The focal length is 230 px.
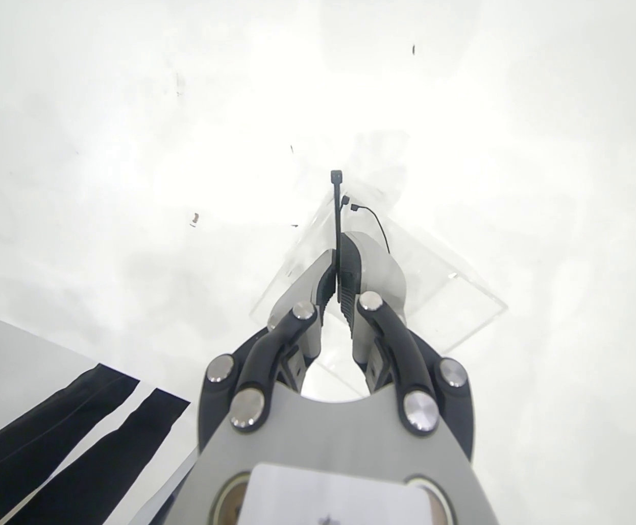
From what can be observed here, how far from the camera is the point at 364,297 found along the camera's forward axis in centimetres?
8.6

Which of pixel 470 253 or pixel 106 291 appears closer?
pixel 470 253

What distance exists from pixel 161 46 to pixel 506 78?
185 mm

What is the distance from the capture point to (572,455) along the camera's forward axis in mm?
161

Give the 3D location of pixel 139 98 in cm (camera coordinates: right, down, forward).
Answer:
(-11.2, -10.4, 14.7)

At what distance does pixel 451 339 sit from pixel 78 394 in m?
1.017

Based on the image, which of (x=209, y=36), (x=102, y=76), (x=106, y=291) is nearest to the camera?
(x=209, y=36)

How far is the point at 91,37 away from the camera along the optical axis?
0.460ft

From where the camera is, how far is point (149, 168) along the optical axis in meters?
0.165

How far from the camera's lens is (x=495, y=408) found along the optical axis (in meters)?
0.164

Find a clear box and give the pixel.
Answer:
[449, 301]

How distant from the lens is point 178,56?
0.130 meters

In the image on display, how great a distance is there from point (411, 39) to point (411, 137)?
0.139 ft

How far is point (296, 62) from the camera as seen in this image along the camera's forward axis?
0.375 ft

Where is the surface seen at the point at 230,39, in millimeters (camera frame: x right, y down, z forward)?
(-47, -121, 119)

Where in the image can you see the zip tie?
[339, 209]

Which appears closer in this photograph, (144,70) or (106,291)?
(144,70)

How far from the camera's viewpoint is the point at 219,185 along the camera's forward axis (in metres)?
0.155

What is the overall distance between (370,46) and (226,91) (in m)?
0.084
